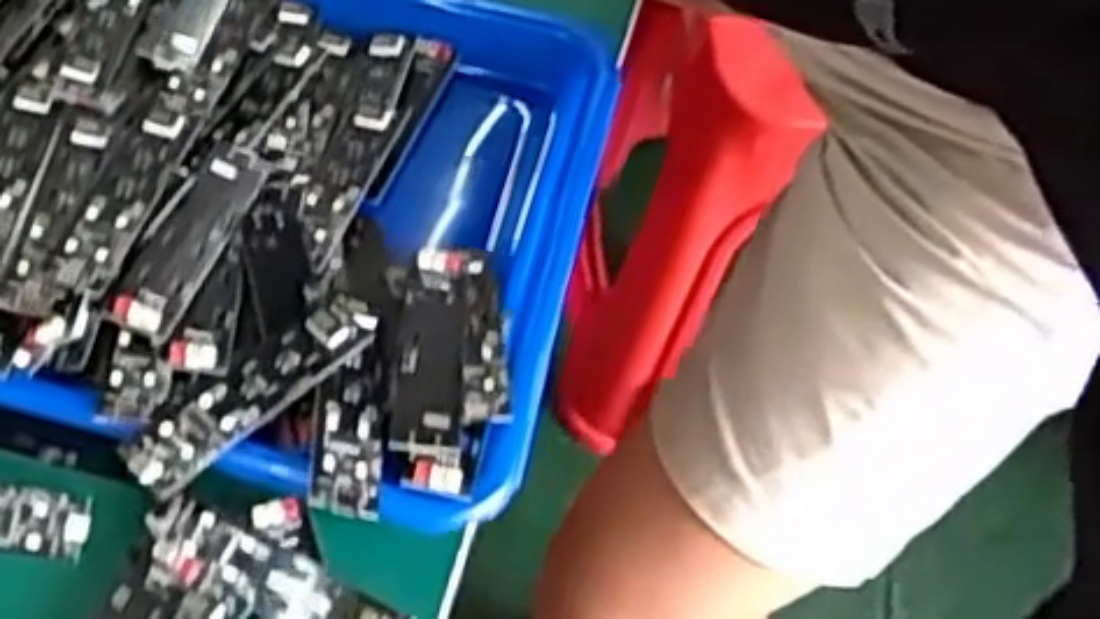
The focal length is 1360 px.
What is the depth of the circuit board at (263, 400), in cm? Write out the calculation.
Edge pixels: (140, 486), (352, 325)
Actual span ≈ 8.9 cm
Apparent span = √((352 - 140)² + (486 - 325)²) = 266 px
Distance = focal length × actual span / apparent span = 1360 × 8.9 / 266 = 45.5 cm
